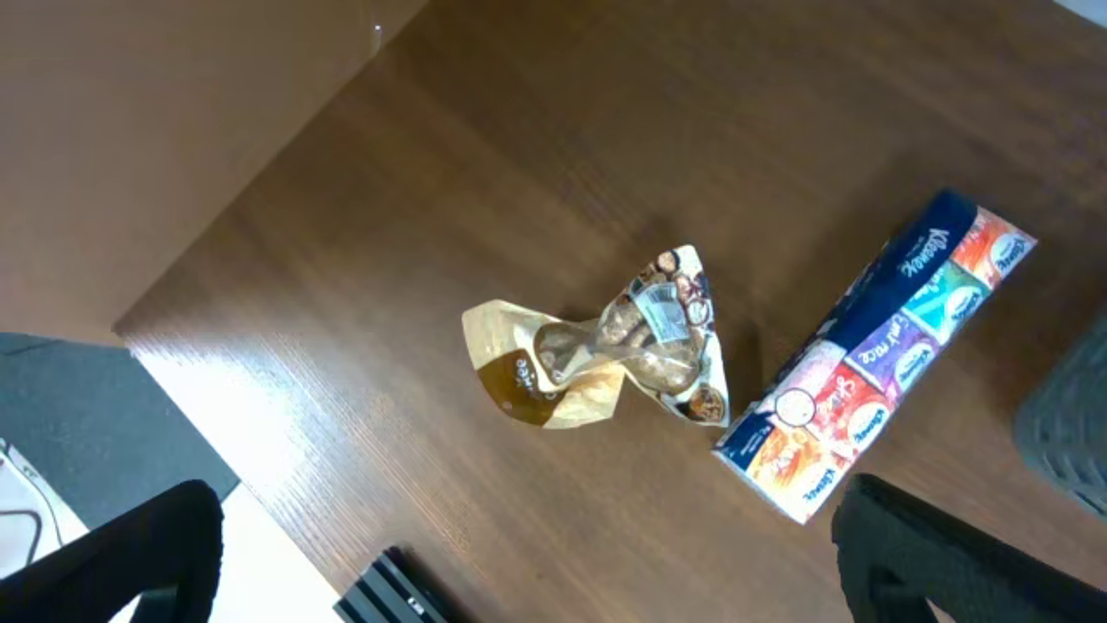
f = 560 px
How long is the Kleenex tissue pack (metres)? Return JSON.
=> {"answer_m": 0.268}
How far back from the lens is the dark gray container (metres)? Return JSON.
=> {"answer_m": 0.364}
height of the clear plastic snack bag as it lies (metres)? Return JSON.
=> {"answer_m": 0.060}
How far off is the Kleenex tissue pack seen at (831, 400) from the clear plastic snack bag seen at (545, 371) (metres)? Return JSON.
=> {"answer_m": 0.209}
